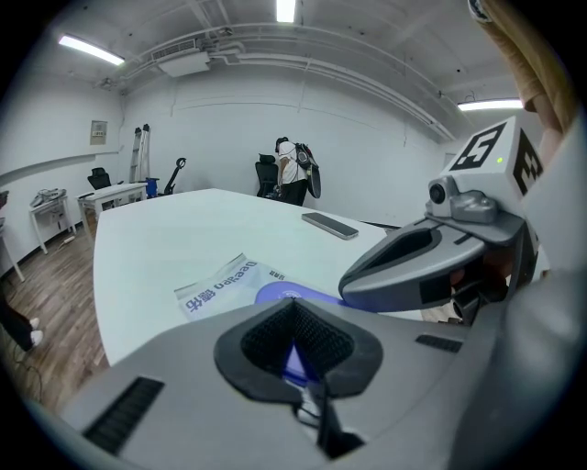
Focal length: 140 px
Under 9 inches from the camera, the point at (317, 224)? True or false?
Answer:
false
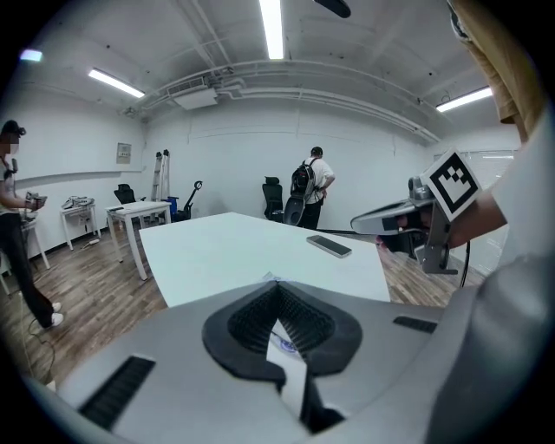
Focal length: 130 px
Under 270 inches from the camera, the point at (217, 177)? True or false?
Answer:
true
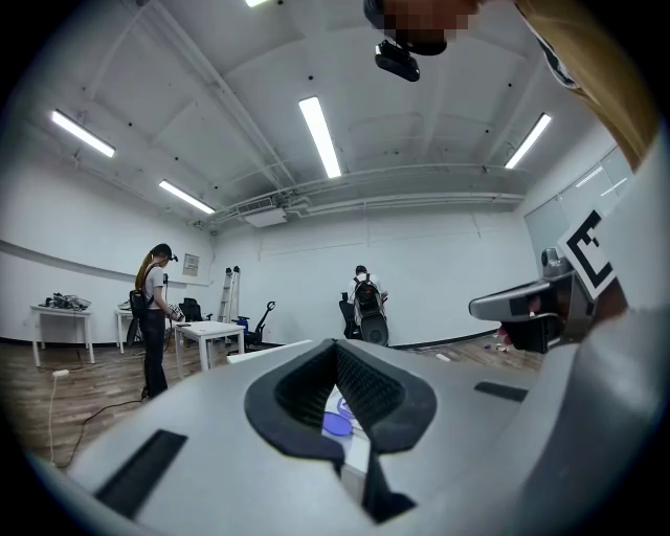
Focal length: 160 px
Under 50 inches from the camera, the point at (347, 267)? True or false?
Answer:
false
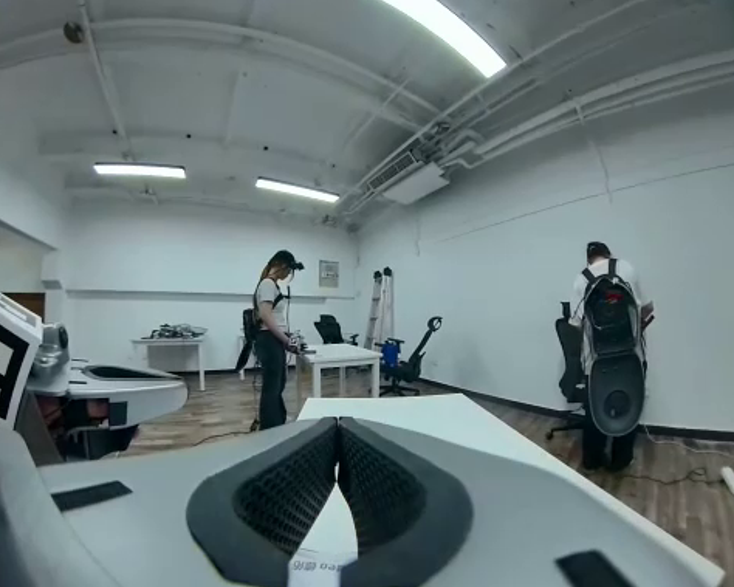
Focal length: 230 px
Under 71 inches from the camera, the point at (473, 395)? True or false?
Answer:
false
